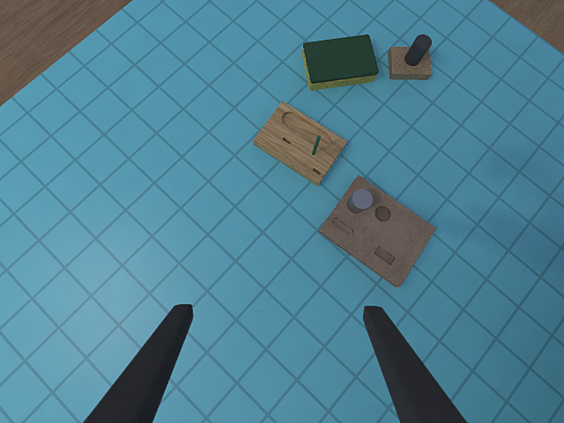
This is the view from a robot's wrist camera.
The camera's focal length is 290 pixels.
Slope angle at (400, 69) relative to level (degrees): 1 deg
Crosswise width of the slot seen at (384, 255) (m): 0.013m
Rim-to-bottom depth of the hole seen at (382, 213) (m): 0.010m
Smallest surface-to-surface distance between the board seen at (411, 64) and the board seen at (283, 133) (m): 0.143m
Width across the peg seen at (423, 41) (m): 0.026m
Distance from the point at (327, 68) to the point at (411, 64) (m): 0.140m
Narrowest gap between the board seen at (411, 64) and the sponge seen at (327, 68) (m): 0.027m
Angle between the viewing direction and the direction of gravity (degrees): 11 deg
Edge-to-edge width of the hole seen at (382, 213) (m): 0.024m
